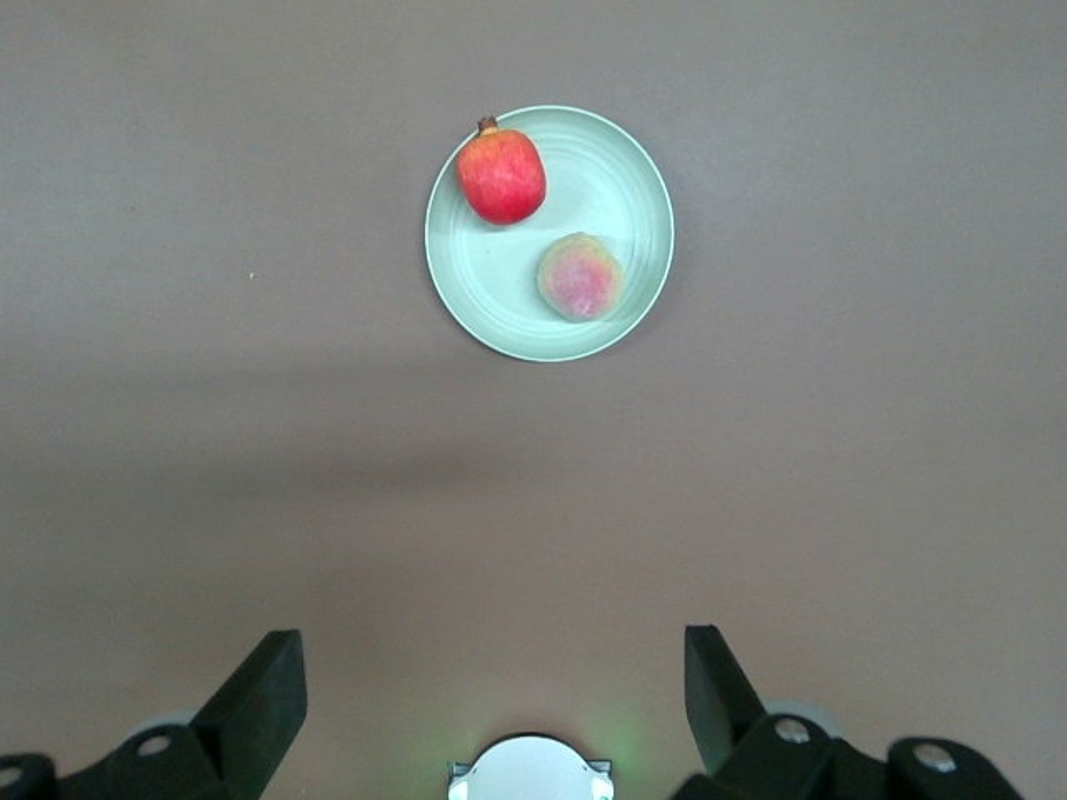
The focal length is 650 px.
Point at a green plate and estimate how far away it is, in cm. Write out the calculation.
Location: (609, 195)
Edge pixels: (549, 107), (549, 360)
Size in the image = 360 - 107 = 253 px
True size ≈ 22.7 cm
Depth = focal length · true size / size in the image = 650 · 22.7 / 253 = 58.3 cm
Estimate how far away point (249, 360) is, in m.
0.633
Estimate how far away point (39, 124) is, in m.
0.583
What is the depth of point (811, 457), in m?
0.656
